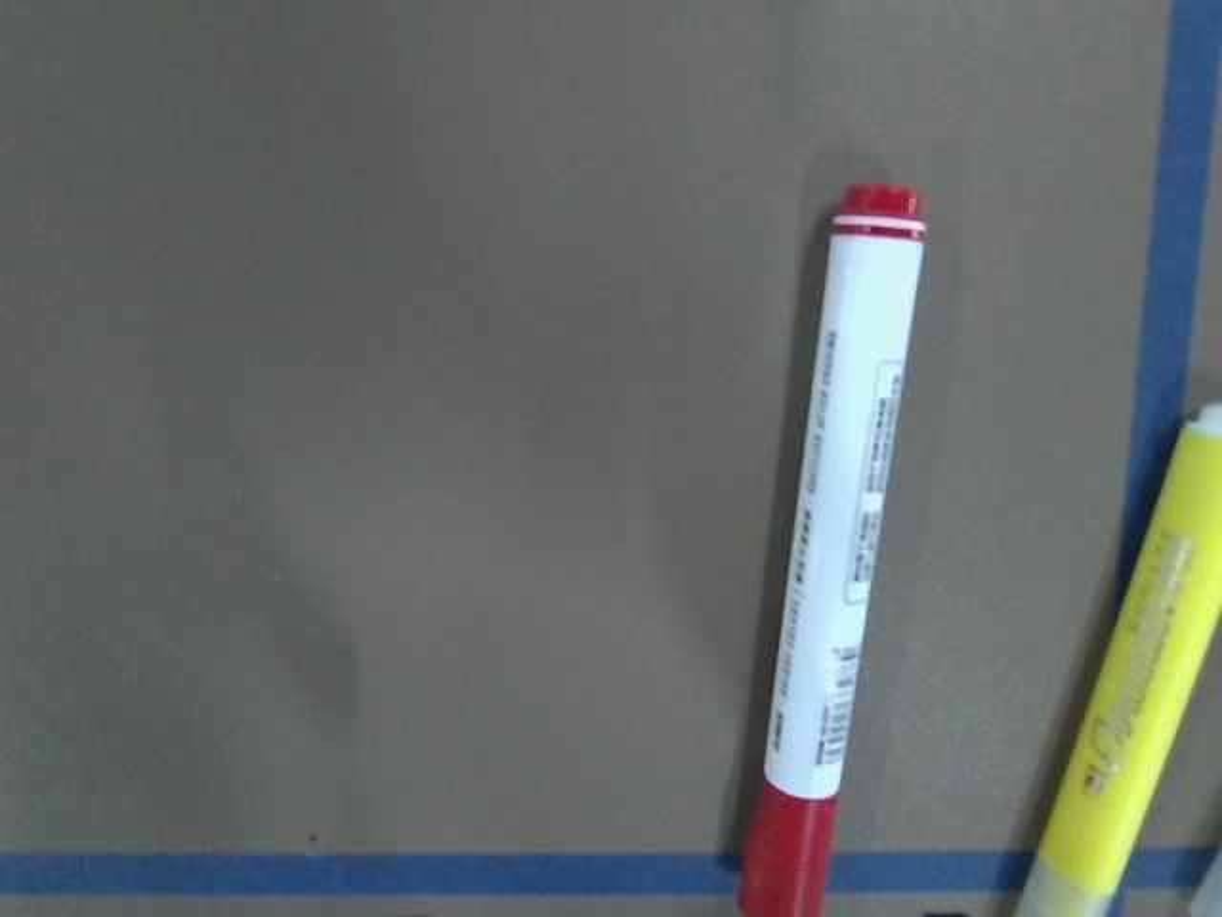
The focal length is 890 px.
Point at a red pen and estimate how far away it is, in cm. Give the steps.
Pixel: (842, 554)
Edge pixels: (791, 546), (876, 558)
Size in the image = sqrt((876 - 791)**2 + (558 - 546)**2) = 86 px
Physical size ~ 1.6 cm
Distance = focal length * physical size / size in the image = 890 * 1.6 / 86 = 16.6 cm
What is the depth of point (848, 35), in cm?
15.5
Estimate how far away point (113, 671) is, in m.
0.183
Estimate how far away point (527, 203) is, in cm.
16.2
